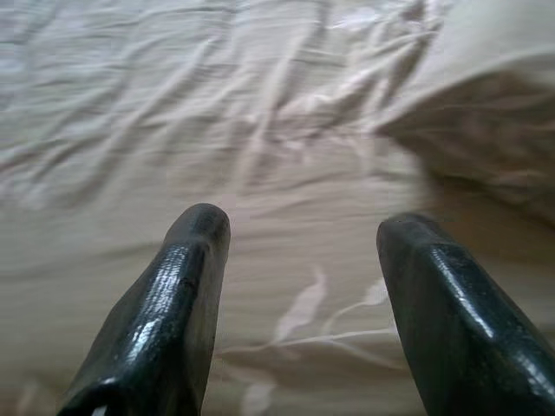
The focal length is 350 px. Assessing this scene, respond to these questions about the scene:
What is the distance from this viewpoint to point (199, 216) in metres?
0.089

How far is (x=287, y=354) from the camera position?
27.0 cm

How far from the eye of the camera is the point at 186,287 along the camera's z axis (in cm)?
6.2

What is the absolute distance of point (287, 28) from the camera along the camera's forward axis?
1.587 ft

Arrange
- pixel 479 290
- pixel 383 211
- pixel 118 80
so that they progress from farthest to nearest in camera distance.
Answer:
pixel 118 80
pixel 383 211
pixel 479 290

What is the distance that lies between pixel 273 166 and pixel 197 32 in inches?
10.59

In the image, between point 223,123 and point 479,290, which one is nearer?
point 479,290

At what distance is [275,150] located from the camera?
36.7 cm

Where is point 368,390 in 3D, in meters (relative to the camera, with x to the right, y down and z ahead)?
(0.070, 0.141, 0.269)

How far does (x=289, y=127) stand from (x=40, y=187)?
268 mm

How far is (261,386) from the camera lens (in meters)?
0.268

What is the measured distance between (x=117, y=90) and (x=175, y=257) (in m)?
0.433

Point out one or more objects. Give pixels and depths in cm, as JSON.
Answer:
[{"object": "wrinkled sheet", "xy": [261, 130], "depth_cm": 38.0}]

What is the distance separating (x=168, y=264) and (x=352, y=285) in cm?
24.5

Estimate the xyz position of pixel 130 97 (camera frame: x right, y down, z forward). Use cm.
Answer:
(-18.3, -13.8, 42.0)

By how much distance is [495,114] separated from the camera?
269 mm

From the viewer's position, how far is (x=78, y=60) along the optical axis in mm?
463
